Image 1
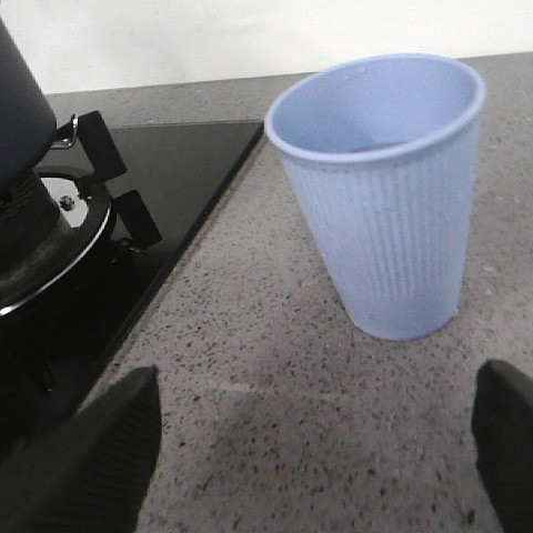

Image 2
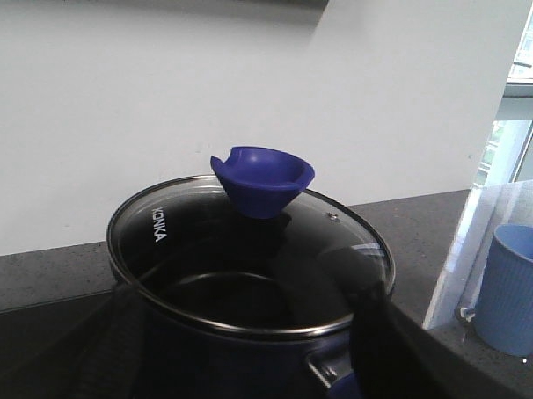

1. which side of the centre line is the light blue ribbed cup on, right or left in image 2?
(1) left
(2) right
2
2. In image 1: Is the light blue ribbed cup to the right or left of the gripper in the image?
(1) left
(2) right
2
